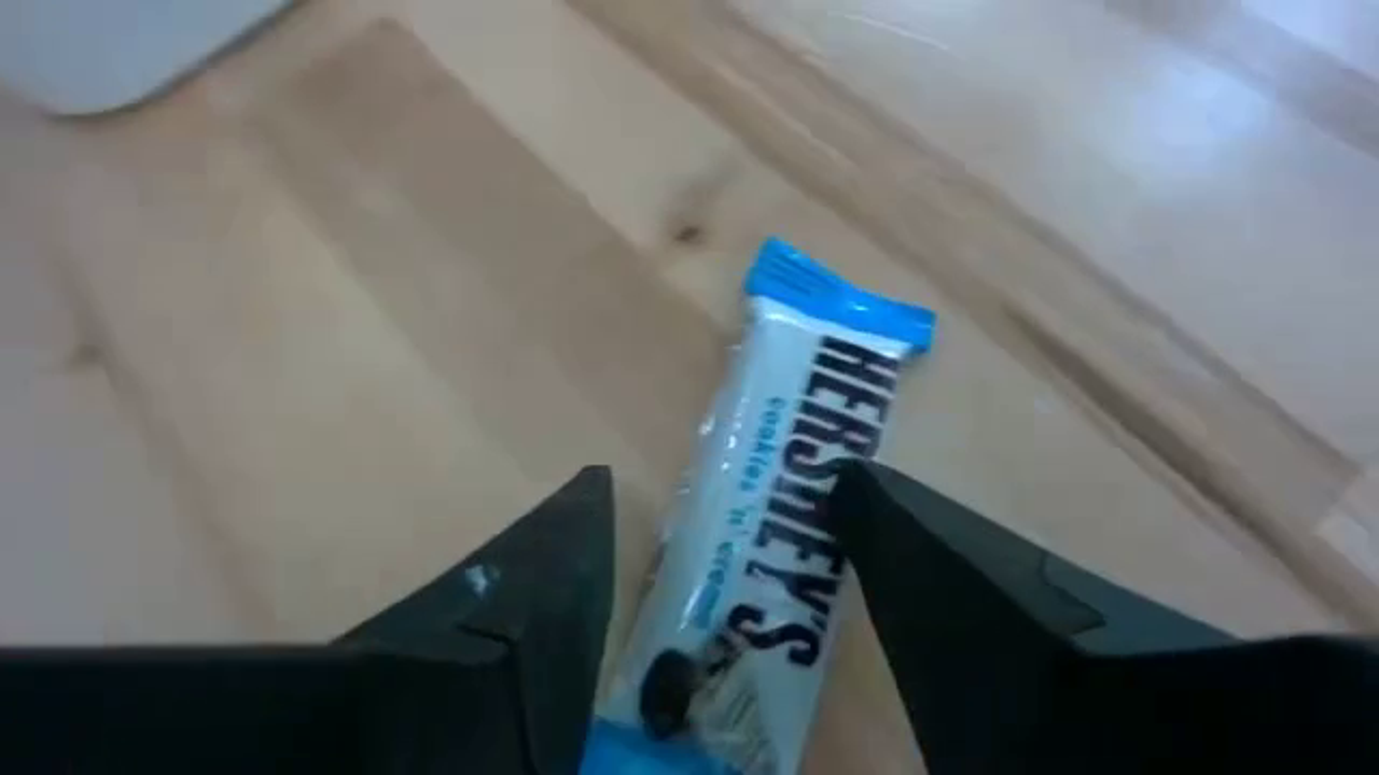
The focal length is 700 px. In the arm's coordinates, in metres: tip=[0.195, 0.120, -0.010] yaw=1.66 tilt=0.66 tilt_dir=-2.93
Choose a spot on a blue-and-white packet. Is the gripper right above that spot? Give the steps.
Blue-and-white packet: pixel (809, 431)
Spot straight below the gripper: (753, 499)
Error right in the image ≈ 0.009 m
Error up in the image ≈ 0.011 m
Image right, in the arm's axes = (cos(yaw), sin(yaw)) = (cos(1.66), sin(1.66)) = (-0.089, 0.996)
Image up, in the arm's axes = (-sin(yaw), cos(yaw)) = (-0.996, -0.089)
Move = error right * image right + error up * image up = 0.009 * (-0.089, 0.996) + 0.011 * (-0.996, -0.089) = (-0.012, 0.008) m
New position = tip + move = (0.195, 0.120) + (-0.012, 0.008) = (0.183, 0.128) m
Length of the move = sqrt((-0.012)^2 + 0.008^2) = 0.014 m
Lined up (within 0.02 m)? 0.014 < 0.02, so yes
